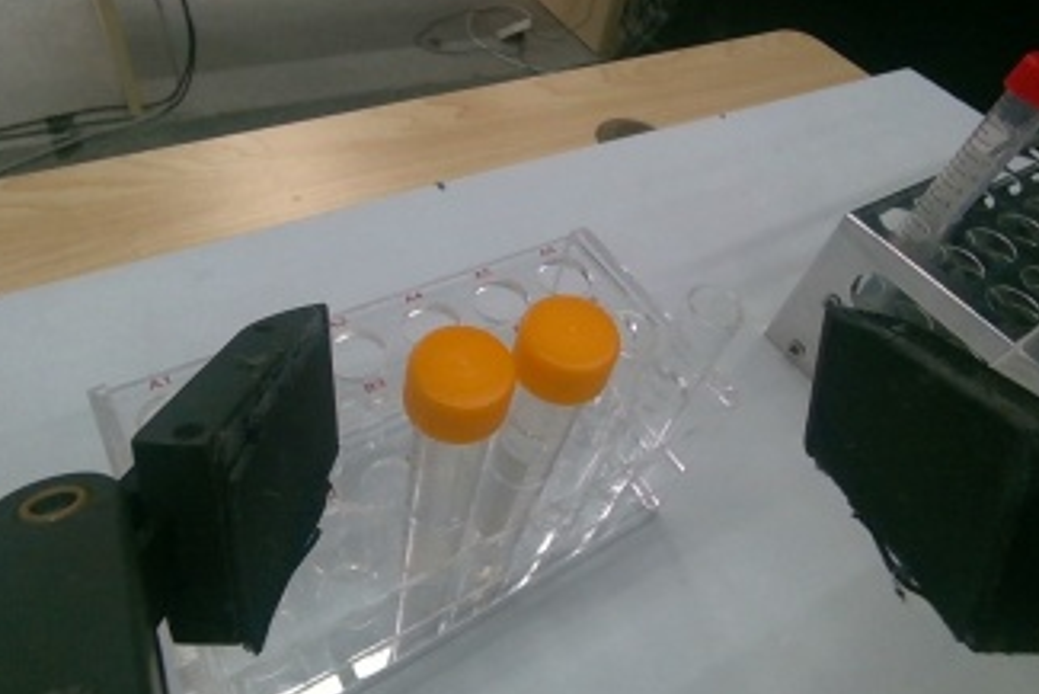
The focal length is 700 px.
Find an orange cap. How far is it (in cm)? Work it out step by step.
Position in the image: (461, 369)
Edges: (458, 327), (458, 442)
Span in the image = 442 − 327 = 115 px
Actual span ≈ 2.2 cm
Distance = focal length × actual span ÷ span in the image = 700 × 2.2 ÷ 115 = 13.4 cm
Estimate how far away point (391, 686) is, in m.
0.204
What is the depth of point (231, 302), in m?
0.287
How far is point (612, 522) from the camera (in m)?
0.244
